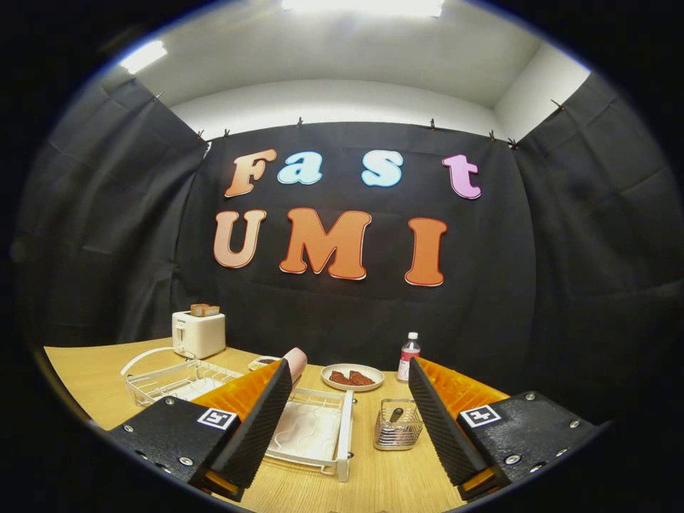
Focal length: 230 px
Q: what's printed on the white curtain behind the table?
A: The curtain is actually black, and the letters on it spell "Fast UMI".
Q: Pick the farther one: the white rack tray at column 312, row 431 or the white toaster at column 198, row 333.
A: the white toaster
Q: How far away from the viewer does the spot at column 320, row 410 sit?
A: about 0.391 m
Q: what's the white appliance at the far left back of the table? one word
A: toaster
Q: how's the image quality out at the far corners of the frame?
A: black, fisheye vignetting
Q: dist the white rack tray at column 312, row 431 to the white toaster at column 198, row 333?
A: about 0.473 m
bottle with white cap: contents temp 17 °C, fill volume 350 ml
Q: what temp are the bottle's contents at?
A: The bottle's contents are at 17 °C.
